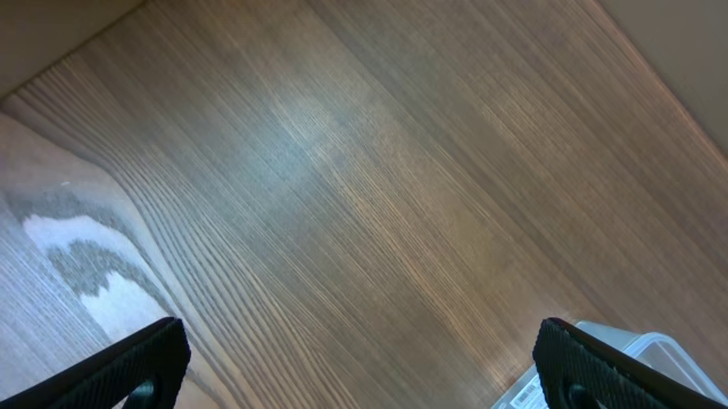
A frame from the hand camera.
Prompt: Left/right offset of the container at (653, 348) with respect to the end effector?
Response: From here, 25.1 centimetres right.

Prompt: Would moving the gripper 38 centimetres in its pointing direction leave it still before the container at (653, 348)?
Response: Nope.

Prompt: Going by the picture from the wrist, should the gripper shift up or shift down to point at the container at (653, 348)?
Response: Nudge it down.

